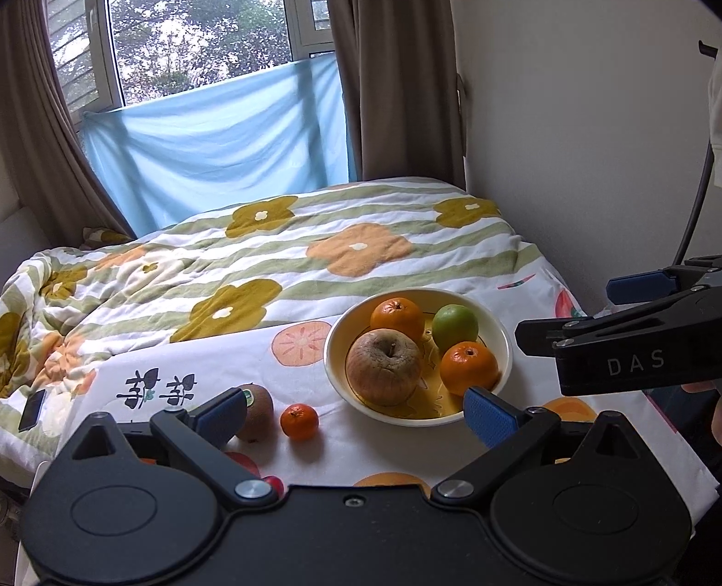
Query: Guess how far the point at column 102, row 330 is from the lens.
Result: about 802 millimetres
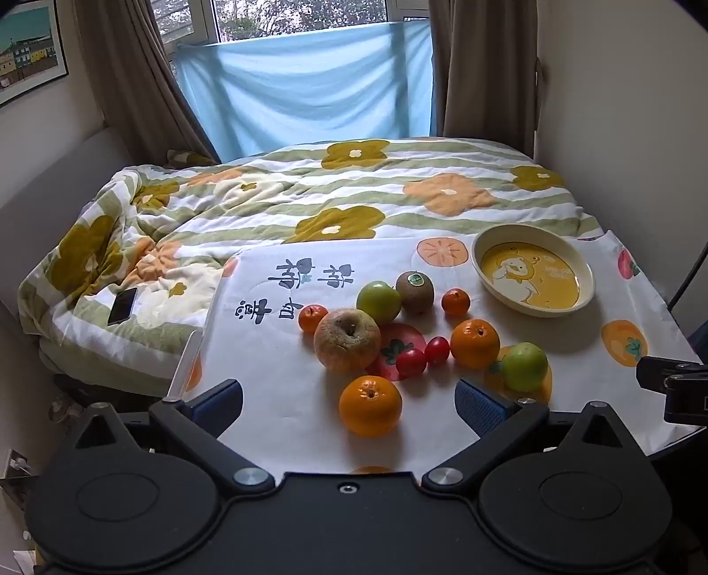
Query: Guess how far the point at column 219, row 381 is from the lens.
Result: about 373 millimetres
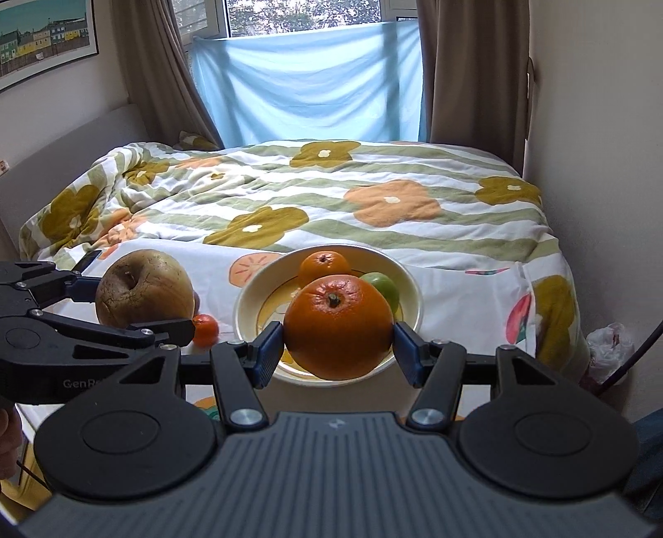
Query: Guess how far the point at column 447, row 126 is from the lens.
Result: about 1285 millimetres
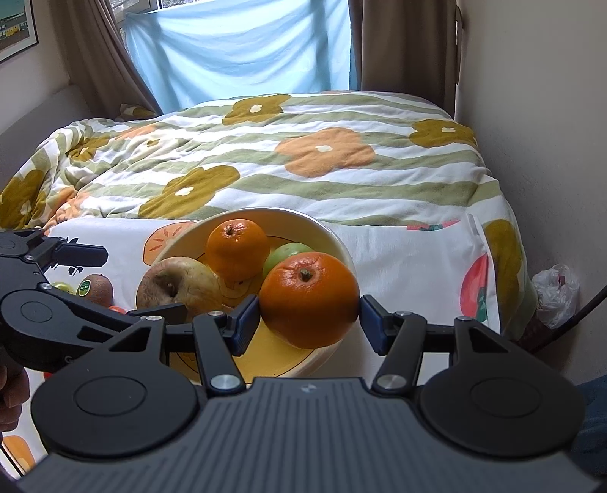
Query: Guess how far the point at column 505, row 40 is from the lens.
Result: about 578 millimetres
